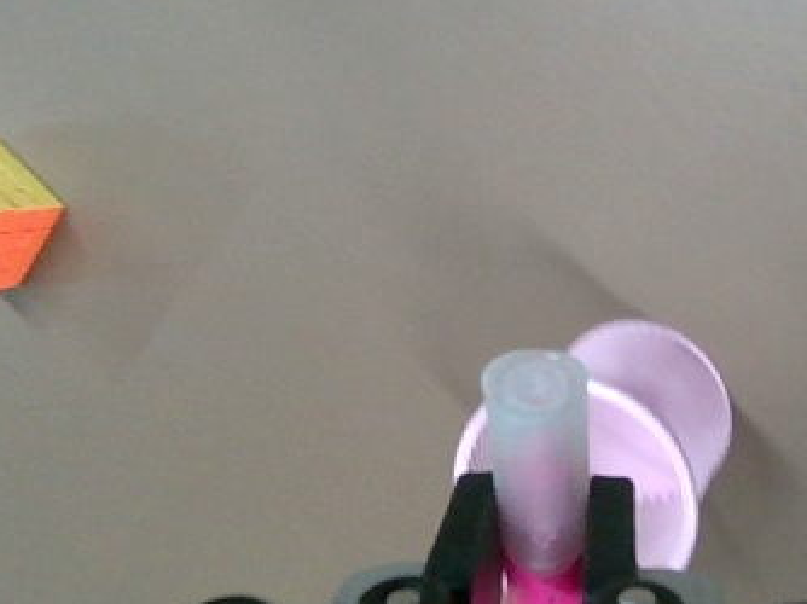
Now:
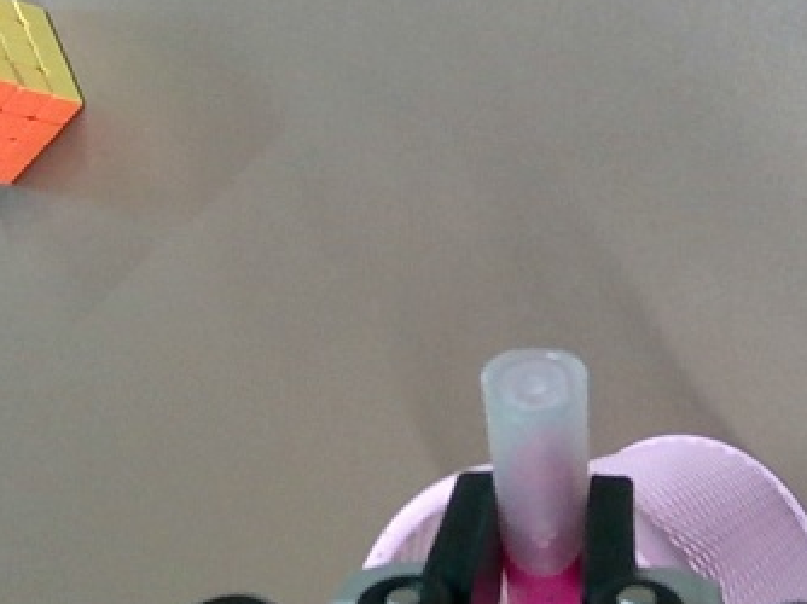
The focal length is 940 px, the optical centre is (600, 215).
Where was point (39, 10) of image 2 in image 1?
out of view
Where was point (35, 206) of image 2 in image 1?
[48, 296]
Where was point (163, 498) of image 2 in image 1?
[244, 478]
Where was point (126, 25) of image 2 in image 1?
[80, 135]
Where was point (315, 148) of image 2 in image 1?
[281, 197]
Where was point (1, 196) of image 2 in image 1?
[14, 297]
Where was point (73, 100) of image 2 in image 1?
[56, 205]
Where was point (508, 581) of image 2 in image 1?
moved
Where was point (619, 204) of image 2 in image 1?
[523, 185]
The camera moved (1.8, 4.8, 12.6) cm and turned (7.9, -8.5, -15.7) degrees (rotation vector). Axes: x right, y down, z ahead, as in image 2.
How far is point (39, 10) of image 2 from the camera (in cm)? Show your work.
Match in image 1: out of view, so can't triangulate
Depth ≈ 42.4 cm
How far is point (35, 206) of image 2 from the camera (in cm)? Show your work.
Match in image 1: (48, 296)
Lens distortion: small
Without the rotation = (48, 296) rotated by (-7.9, 8.5, 15.7) degrees = (198, 291)
Parallax in x = 198 - 35 = 163 px
Pixels from centre = 198 - 600 = -402 px
Depth = (focal length × move right - pixels from centre × move ahead) / parallax = (940 × 1.8 - (-402) × 12.6) / 163 = (1692 - (-5065.2)) / 163 = 6757.2 / 163 = 41.5 cm
